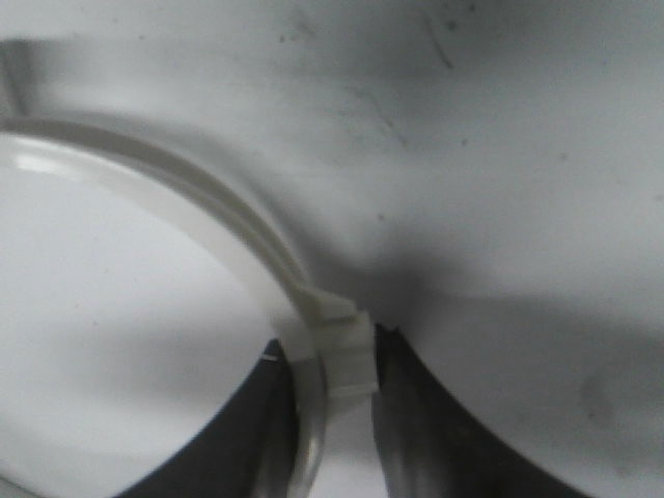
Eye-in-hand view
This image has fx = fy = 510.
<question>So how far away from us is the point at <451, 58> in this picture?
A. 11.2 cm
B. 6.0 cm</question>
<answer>A</answer>
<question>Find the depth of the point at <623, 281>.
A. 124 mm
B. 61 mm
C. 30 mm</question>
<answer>A</answer>
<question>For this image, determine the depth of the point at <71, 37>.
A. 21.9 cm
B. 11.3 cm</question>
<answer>B</answer>
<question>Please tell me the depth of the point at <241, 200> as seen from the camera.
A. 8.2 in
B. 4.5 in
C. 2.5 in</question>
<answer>B</answer>
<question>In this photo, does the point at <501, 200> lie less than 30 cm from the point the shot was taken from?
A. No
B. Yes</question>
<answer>B</answer>
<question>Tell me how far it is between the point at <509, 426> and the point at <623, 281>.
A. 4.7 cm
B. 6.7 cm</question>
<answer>A</answer>
